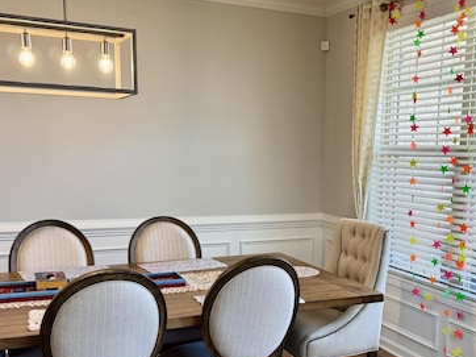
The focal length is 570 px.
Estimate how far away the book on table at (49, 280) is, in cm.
283.6
